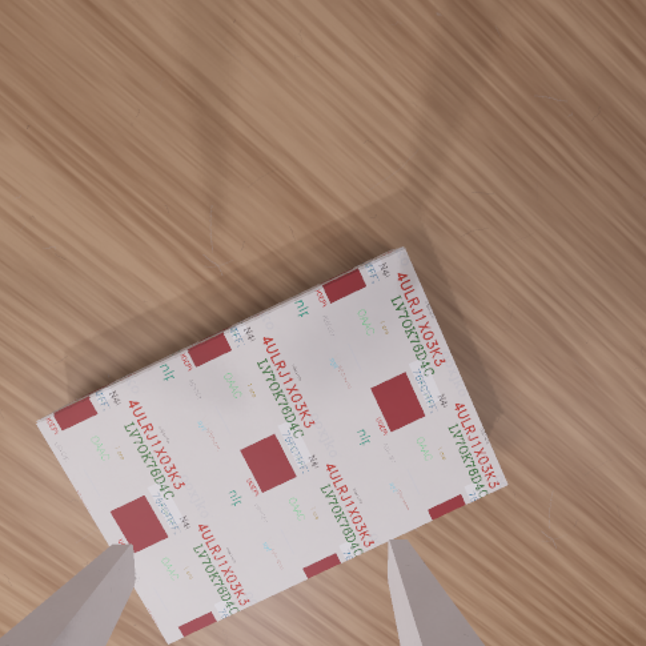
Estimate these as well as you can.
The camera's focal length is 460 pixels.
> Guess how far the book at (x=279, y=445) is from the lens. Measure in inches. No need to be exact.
It's 8 in away.
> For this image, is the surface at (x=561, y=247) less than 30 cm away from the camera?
yes
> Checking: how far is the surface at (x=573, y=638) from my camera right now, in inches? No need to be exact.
10 in or so.
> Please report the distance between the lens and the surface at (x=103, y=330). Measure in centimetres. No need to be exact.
23 cm, roughly.
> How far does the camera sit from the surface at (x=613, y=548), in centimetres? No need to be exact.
Roughly 25 cm.
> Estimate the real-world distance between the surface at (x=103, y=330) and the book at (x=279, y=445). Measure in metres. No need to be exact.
Roughly 0.10 m.
